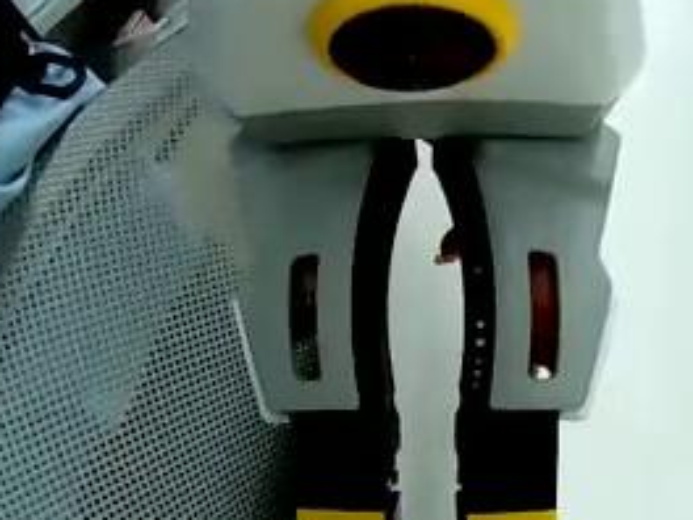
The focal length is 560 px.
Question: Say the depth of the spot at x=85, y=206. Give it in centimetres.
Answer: It's about 22.8 centimetres away.

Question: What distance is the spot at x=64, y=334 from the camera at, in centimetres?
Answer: That's 21.3 centimetres.

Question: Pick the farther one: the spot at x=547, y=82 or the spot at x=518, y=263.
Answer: I'd go with the spot at x=518, y=263.

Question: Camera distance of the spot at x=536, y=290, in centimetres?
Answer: Its depth is about 11.0 centimetres.

